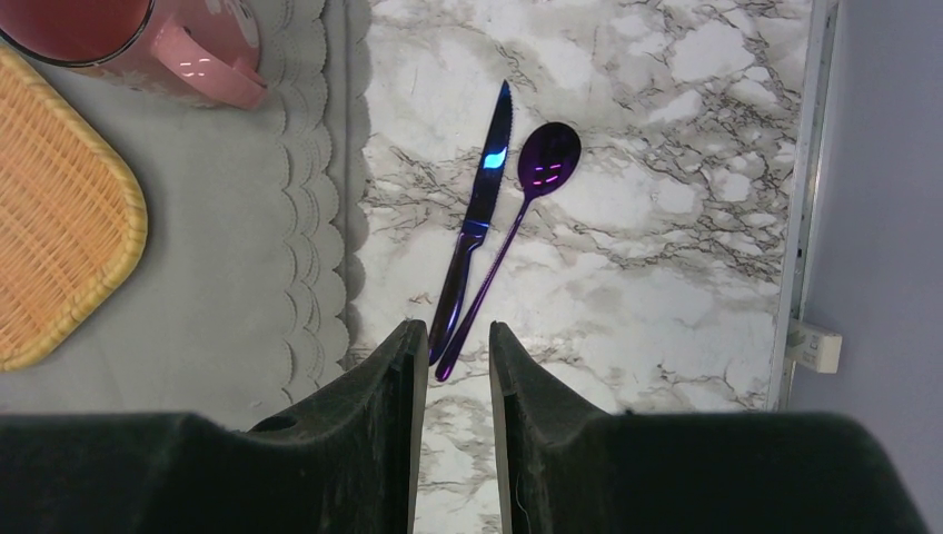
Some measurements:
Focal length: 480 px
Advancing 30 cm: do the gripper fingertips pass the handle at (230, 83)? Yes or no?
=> yes
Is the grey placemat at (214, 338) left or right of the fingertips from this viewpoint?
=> left
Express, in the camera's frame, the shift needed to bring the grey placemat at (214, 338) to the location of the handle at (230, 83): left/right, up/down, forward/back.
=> right: 7.2 cm, up: 14.6 cm and back: 11.8 cm
